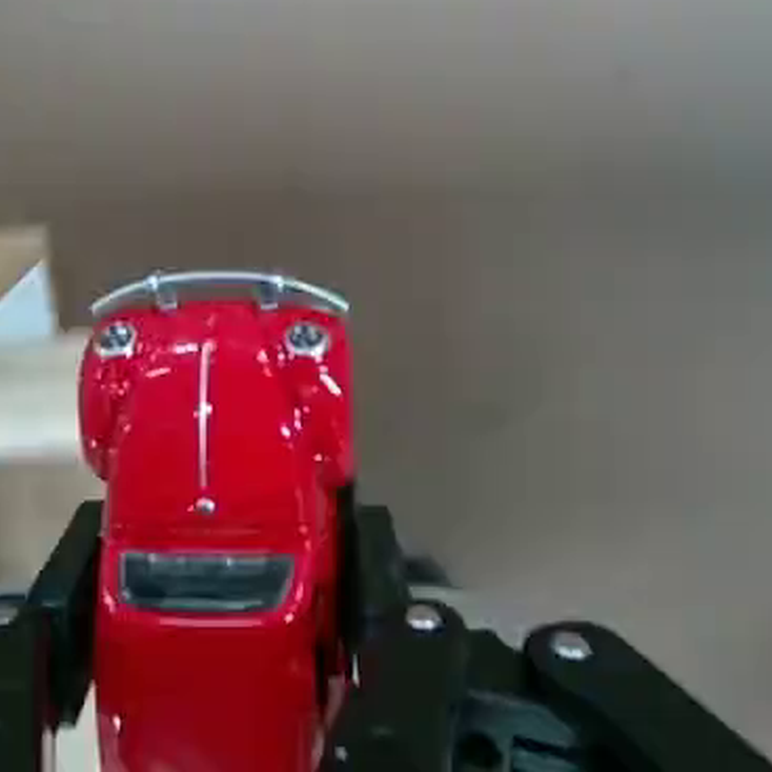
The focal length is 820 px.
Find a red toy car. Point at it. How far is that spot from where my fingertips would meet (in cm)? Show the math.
Where the fingertips would meet: pixel (238, 543), depth ≈ 15.6 cm
Red toy car: pixel (215, 398), depth ≈ 13.0 cm
Ahead = object depth − fingertip depth = 13.0 − 15.6 = -2.6 cm
Right of the fingertips ≈ -0.2 cm
Down from the fingertips ≈ -3.2 cm
Total distance = √(ahead² + right² + down²) = √((-2.6)² + (-0.2)² + (-3.2)²) = 4.1 cm
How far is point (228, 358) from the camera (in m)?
0.132
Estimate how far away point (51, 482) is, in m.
0.282
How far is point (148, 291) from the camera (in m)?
0.147
